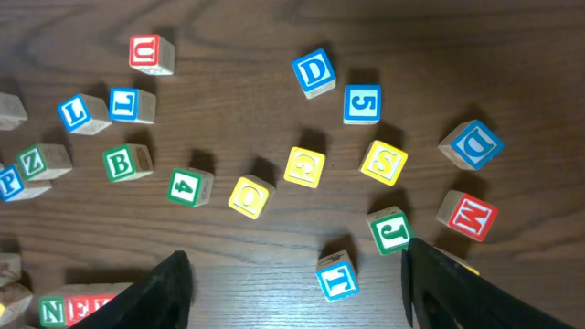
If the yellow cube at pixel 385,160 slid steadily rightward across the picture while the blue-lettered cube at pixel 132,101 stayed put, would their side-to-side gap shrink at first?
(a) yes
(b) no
b
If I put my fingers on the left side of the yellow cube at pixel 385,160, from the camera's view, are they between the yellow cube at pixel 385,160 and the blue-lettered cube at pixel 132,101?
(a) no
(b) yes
b
